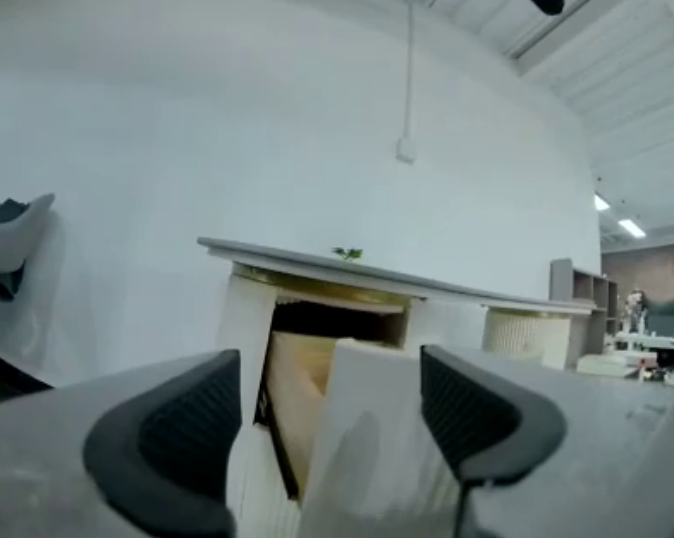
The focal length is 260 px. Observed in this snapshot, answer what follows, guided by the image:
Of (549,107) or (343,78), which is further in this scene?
(549,107)

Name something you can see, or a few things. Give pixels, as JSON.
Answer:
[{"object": "open drawer", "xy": [348, 459]}]

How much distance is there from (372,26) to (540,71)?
132.7cm

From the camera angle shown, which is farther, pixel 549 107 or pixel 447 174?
pixel 549 107

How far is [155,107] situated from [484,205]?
1482 mm

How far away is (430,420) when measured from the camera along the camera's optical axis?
0.360ft

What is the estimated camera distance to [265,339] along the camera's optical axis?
38.5 cm

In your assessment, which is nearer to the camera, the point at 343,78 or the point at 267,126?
the point at 267,126

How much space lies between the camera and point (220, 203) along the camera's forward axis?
79.6 centimetres

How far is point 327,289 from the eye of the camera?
1.169 ft

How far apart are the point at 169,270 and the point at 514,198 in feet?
5.30

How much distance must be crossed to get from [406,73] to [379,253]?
0.92m

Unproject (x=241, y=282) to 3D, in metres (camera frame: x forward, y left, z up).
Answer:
(0.413, 0.155, -0.025)

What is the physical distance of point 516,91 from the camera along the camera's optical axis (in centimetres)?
130.6

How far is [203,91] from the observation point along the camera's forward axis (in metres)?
0.76

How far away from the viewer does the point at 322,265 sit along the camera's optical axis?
0.974ft

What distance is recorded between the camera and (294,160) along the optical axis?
869 millimetres

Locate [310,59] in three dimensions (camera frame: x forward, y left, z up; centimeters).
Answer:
(88.0, 11.2, 89.2)
